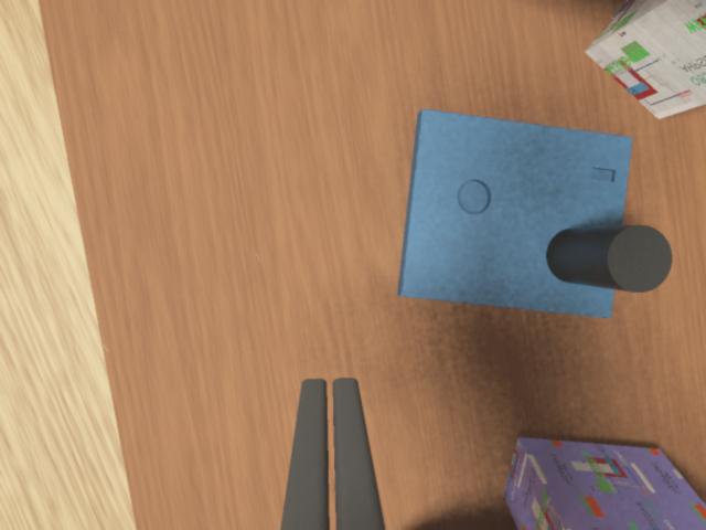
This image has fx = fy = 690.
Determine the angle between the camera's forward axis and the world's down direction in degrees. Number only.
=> 6
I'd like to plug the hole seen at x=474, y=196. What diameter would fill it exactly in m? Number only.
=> 0.017
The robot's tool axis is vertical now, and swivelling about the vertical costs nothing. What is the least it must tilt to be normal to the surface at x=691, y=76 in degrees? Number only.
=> 90
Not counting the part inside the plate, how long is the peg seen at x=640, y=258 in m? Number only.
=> 0.063
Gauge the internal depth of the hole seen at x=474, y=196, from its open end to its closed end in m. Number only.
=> 0.006
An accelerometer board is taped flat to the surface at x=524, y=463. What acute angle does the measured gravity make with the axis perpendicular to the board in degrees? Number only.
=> 90
